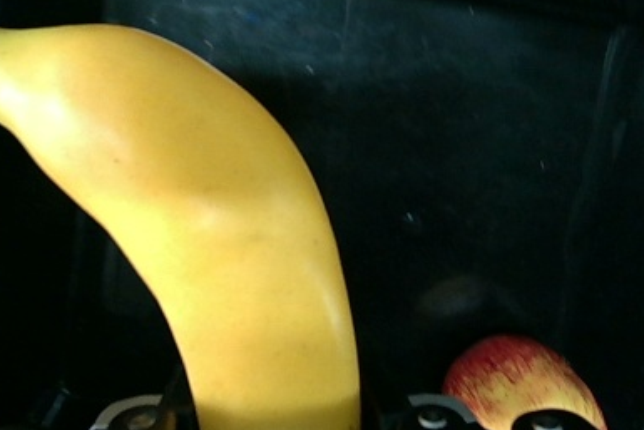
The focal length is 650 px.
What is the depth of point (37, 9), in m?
0.217
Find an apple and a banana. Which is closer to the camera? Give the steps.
Apple: pixel (507, 375), depth ~ 28.2 cm
Banana: pixel (194, 181), depth ~ 11.2 cm
Compare the depths: 11.2 < 28.2
Closer to the camera: banana
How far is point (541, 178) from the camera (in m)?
0.309
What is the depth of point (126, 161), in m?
0.111
